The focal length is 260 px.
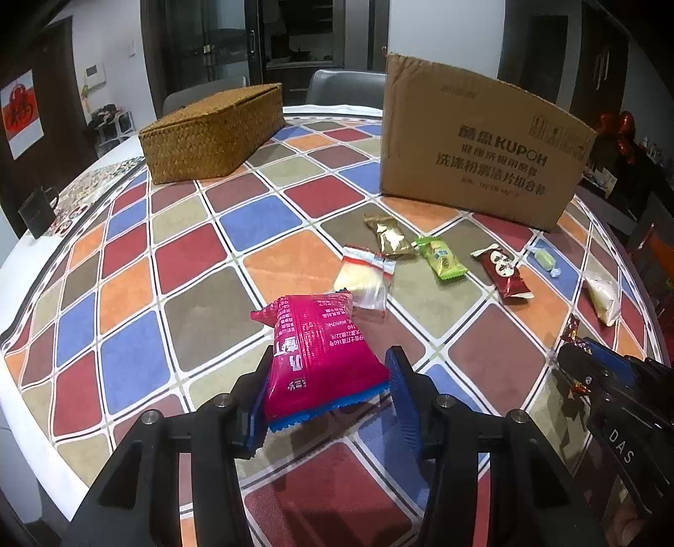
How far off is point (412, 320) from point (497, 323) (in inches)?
2.70

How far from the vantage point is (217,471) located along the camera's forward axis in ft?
0.15

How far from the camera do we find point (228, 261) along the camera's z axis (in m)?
0.20

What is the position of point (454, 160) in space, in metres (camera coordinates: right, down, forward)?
(0.115, -0.120, 0.207)

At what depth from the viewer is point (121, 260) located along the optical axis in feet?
0.68

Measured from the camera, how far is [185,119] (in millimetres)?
234

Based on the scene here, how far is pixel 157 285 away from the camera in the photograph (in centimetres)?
18.6

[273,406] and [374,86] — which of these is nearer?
[273,406]

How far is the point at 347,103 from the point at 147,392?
2.420 ft

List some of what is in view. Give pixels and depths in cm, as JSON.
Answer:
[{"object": "woven basket", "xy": [215, 131], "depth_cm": 25.3}]

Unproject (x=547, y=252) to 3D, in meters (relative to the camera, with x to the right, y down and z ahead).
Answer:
(0.223, -0.035, 0.201)

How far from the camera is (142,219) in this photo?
252mm

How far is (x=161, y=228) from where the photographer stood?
0.777 ft

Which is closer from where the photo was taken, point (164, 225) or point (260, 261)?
point (260, 261)

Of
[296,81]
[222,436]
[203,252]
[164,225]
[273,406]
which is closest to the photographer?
[222,436]

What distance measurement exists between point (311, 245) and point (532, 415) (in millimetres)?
214

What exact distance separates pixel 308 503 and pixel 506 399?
13.4 centimetres

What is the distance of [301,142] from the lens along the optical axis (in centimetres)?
37.1
